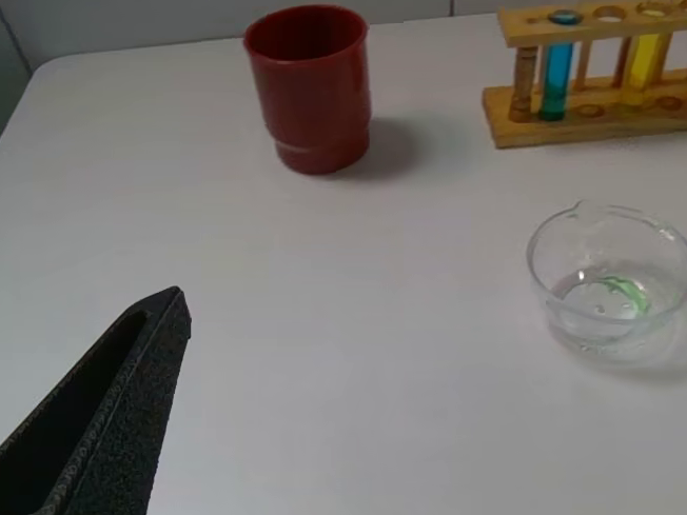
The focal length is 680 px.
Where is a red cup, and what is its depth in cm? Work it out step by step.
Location: (307, 41)
Edges: (304, 5), (311, 174)
Apparent span = √((311 − 304)² + (174 − 5)²) = 169 px
Physical span ≈ 11.5 cm
Distance = focal length × physical span / apparent span = 680 × 11.5 / 169 = 46.3 cm
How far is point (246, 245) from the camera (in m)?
0.448
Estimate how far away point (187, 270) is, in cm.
43.6
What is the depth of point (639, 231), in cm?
40.1
